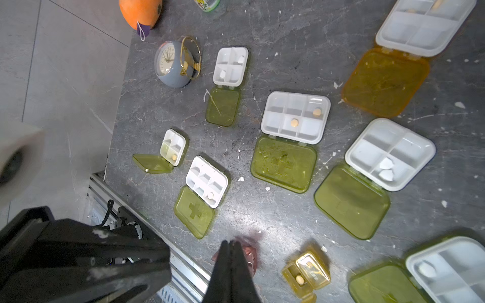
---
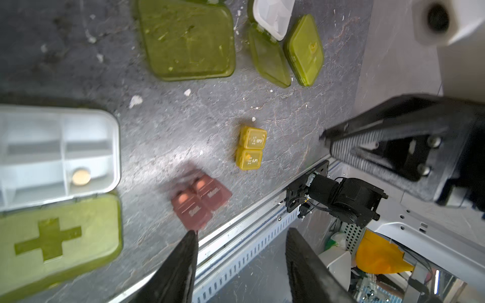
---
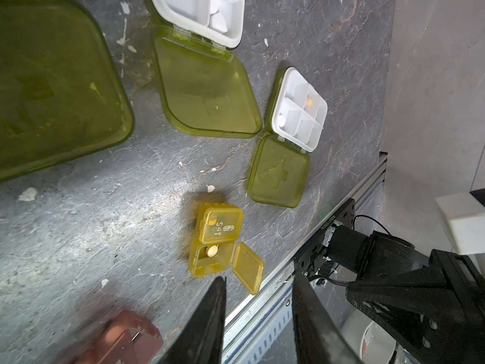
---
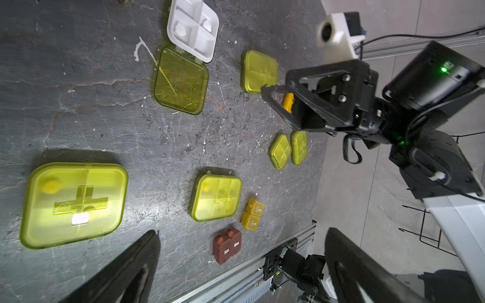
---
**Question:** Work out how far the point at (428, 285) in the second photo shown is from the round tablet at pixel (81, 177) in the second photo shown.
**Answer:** Roughly 89.5cm.

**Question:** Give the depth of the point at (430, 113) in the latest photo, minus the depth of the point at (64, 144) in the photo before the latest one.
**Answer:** 8.3cm.

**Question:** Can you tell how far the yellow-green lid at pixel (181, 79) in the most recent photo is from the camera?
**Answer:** Roughly 22.3cm.

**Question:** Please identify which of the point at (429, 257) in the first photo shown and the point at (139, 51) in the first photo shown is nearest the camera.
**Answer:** The point at (429, 257) in the first photo shown.

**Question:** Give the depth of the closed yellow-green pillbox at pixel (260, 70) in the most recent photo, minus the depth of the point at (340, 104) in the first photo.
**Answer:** 6.8cm.

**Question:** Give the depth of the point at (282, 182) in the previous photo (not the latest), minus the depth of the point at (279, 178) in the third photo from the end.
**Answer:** -11.4cm.

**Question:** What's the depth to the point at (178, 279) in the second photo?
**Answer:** Roughly 7.2cm.

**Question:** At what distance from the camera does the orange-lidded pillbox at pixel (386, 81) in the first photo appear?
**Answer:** Roughly 21.9cm.

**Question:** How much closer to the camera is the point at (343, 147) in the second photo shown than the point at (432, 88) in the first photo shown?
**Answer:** 5.9cm.

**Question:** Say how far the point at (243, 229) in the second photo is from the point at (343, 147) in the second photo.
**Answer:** Roughly 24.2cm.

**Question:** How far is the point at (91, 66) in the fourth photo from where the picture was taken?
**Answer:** Roughly 16.4cm.

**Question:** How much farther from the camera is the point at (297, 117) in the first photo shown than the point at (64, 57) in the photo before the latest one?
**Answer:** 14.5cm.

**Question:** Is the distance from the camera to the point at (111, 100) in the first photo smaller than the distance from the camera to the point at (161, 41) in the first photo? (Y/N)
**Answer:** N.

